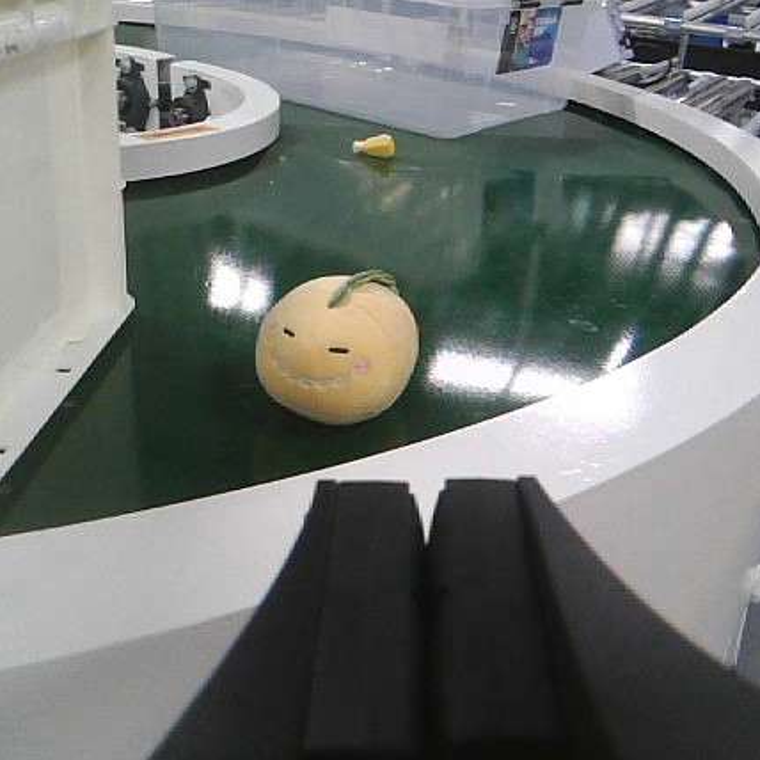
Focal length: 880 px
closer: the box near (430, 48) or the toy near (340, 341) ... the toy
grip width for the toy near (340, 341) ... 8 cm
